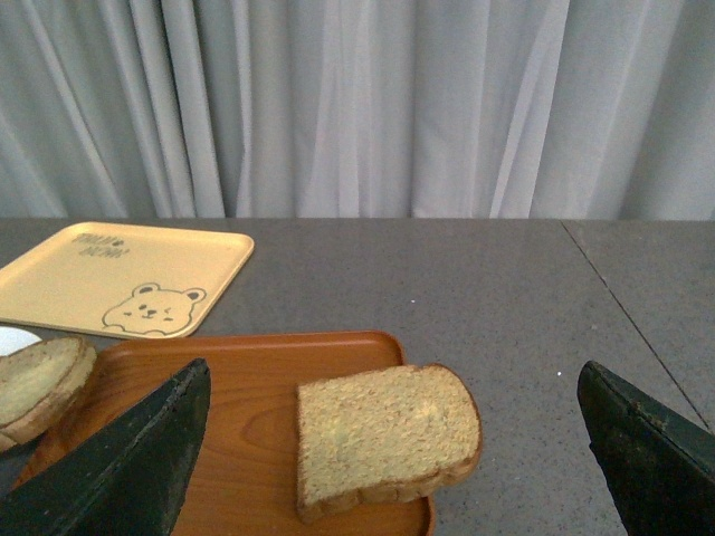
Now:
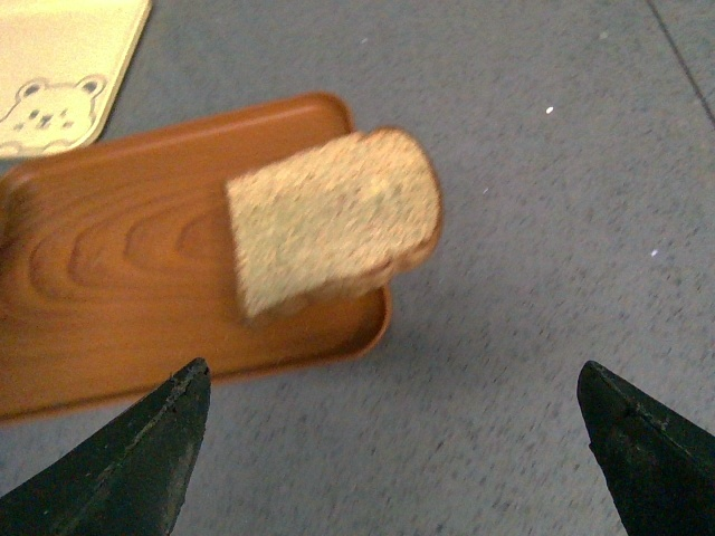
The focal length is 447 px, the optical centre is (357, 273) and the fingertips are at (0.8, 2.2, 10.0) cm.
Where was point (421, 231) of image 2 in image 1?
[465, 450]
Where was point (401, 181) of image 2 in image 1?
[448, 407]
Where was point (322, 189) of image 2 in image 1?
[381, 403]
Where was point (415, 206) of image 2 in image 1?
[459, 428]
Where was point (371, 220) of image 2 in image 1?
[422, 435]
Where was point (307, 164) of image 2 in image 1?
[370, 382]
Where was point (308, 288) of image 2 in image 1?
[365, 486]
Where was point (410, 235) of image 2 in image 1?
[456, 451]
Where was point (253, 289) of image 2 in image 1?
[313, 479]
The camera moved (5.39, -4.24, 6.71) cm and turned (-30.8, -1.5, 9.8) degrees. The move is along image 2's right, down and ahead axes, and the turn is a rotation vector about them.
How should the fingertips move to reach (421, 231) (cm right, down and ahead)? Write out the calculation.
Same point in image 1: (465, 450)
Lens distortion: small
Without the rotation = (465, 450) rotated by (30.8, 1.5, -9.8) degrees = (479, 181)
Shift in x = 479 − 421 = 58 px
Pixels from centre = 479 − 357 = 122 px
Depth = (focal length × move right − pixels from centre × move ahead) ÷ shift = (447 × 5.39 − 122 × 6.71) ÷ 58 = (2409.33 − 818.62) ÷ 58 = 1590.71 ÷ 58 = 27.4 cm
Right of the camera = (x − centre x) × depth ÷ focal length = (421 − 357) × 27.4 ÷ 447 = 3.9 cm
Down from the camera = (y − centre y) × depth ÷ focal length = (231 − 273) × 27.4 ÷ 447 = -2.6 cm
From the fingertips = (right, down, depth) − fingertips = (3.9, -2.6, 27.4) − (0.8, 2.2, 10.0) = (3.1, -4.8, 17.4) cm
Is that point where the fingertips would close? no
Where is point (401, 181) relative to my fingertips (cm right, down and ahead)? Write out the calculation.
Same point in image 1: (448, 407)
Lens distortion: small
Without the rotation = (448, 407) rotated by (30.8, 1.5, -9.8) degrees = (461, 143)
Shift in x = 461 − 401 = 60 px
Pixels from centre = 461 − 357 = 104 px
Depth = (focal length × move right − pixels from centre × move ahead) ÷ shift = (447 × 5.39 − 104 × 6.71) ÷ 60 = (2409.33 − 697.84) ÷ 60 = 1711.49 ÷ 60 = 28.5 cm
Right of the camera = (x − centre x) × depth ÷ focal length = (401 − 357) × 28.5 ÷ 447 = 2.8 cm
Down from the camera = (y − centre y) × depth ÷ focal length = (181 − 273) × 28.5 ÷ 447 = -5.9 cm
From the fingertips = (right, down, depth) − fingertips = (2.8, -5.9, 28.5) − (0.8, 2.2, 10.0) = (2.0, -8.1, 18.5) cm
Is that point where the fingertips would close? no
